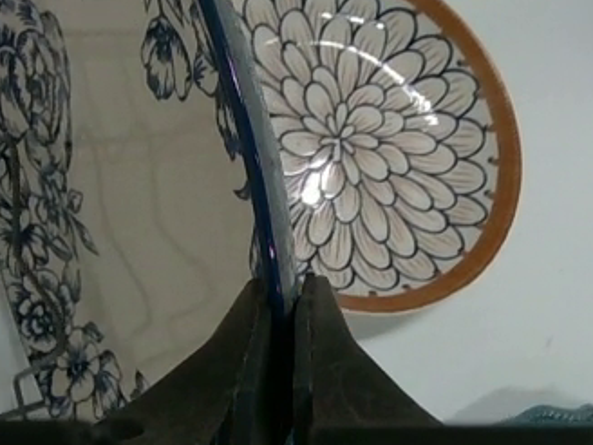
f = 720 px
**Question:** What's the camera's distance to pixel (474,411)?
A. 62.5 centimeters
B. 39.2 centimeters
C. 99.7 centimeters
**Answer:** B.

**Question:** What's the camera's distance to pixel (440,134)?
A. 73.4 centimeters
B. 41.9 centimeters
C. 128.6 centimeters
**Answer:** B.

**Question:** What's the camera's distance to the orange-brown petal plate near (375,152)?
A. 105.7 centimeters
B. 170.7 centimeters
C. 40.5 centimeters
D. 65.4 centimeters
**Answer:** C.

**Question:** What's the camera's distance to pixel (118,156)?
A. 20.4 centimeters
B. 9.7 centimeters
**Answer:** A.

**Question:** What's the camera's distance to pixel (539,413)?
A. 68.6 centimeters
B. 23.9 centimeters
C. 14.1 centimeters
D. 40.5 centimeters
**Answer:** D.

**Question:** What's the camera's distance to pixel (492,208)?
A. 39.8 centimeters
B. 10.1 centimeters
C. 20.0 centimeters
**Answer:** A.

